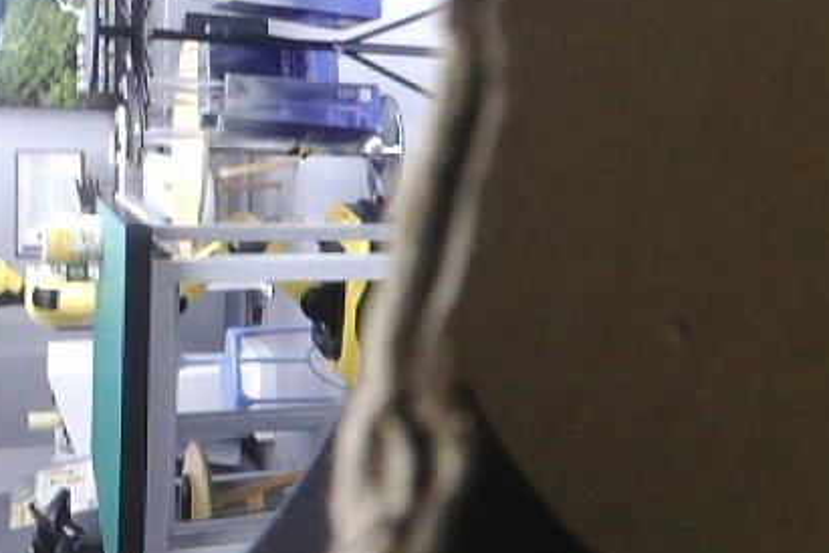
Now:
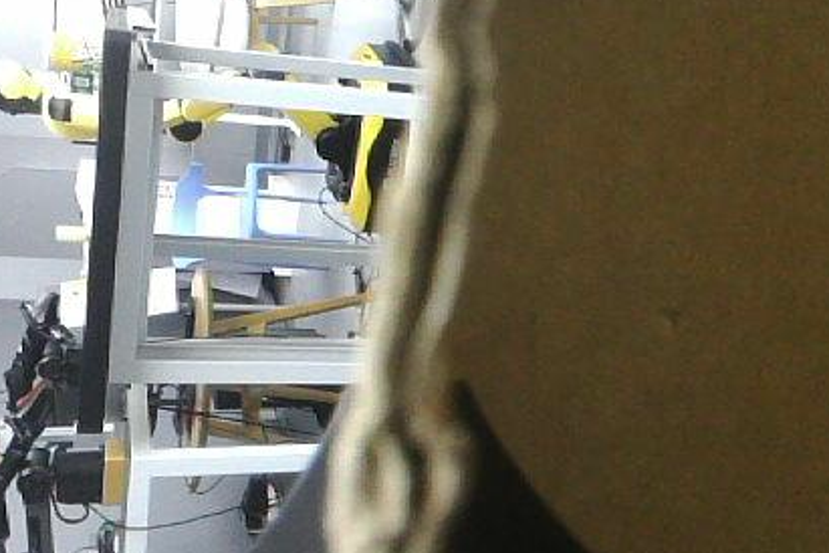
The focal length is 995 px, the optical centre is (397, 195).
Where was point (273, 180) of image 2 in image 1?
[247, 343]
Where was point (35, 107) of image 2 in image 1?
[18, 299]
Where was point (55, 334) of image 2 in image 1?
[67, 531]
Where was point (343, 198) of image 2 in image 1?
[333, 356]
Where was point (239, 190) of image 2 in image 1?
[218, 357]
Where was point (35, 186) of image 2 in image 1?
[2, 376]
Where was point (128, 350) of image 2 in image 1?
[161, 541]
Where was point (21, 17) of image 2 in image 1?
out of view
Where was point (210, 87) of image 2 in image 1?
[227, 267]
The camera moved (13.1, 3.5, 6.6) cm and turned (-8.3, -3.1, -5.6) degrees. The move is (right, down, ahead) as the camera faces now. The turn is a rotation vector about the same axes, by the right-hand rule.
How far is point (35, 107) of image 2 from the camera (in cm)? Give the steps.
In image 1: (18, 299)
Lens distortion: small
Without the rotation = (18, 299) rotated by (8.3, 3.1, 5.6) degrees = (78, 120)
Disparity in x = 78 - 35 = 43 px
Pixels from centre = 78 - 397 = -319 px
Depth = (focal length · move right - pixels from centre · move ahead) / disparity = (995 · 13.1 - (-319) · 6.6) / 43 = (13034.5 - (-2105.4)) / 43 = 15139.9 / 43 = 352.1 cm
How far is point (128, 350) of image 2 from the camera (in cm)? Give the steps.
In image 1: (161, 541)
Lens distortion: small
Without the rotation = (161, 541) rotated by (8.3, 3.1, 5.6) degrees = (201, 363)
Disparity in x = 201 - 128 = 73 px
Pixels from centre = 201 - 397 = -196 px
Depth = (focal length · move right - pixels from centre · move ahead) / disparity = (995 · 13.1 - (-196) · 6.6) / 73 = (13034.5 - (-1293.6)) / 73 = 14328.1 / 73 = 196.3 cm
